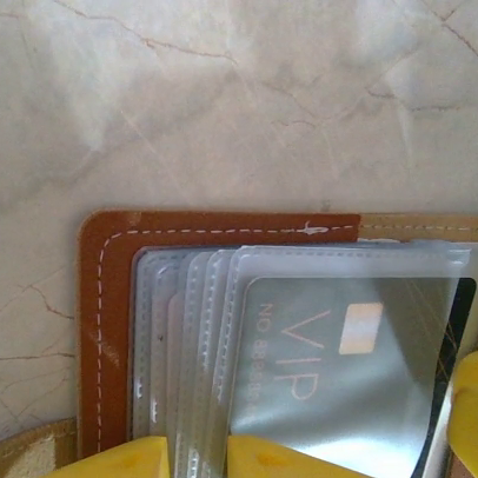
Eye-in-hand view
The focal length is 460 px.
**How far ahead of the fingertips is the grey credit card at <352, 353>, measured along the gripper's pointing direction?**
0.9 centimeters

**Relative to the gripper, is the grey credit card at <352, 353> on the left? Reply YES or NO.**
NO

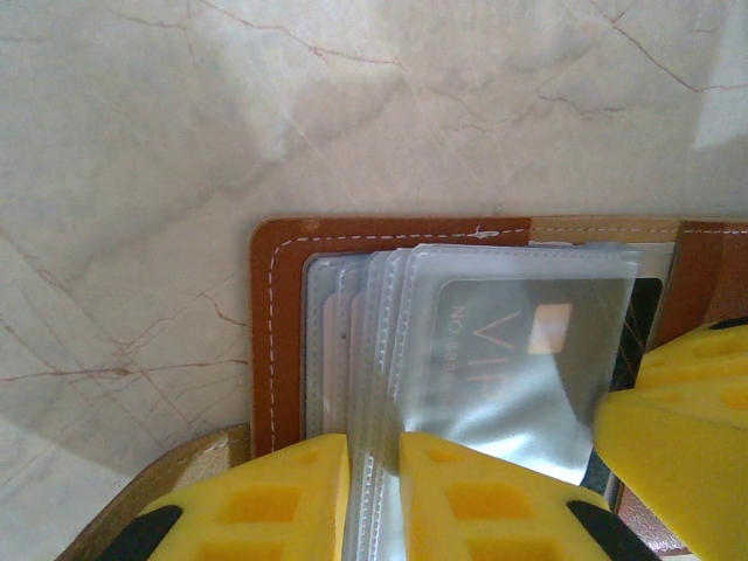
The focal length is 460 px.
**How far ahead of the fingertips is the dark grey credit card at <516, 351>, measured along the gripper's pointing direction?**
0.9 centimeters

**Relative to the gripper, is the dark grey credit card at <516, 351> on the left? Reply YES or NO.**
NO

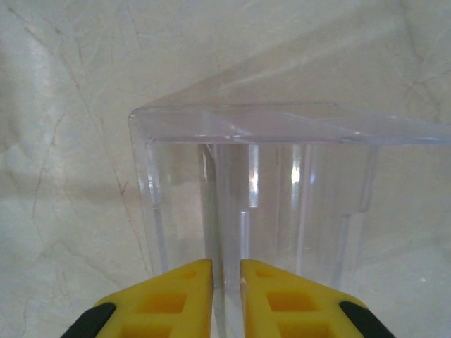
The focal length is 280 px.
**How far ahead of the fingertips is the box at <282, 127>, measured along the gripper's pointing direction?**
5.9 centimeters

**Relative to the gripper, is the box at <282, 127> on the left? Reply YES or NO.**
NO

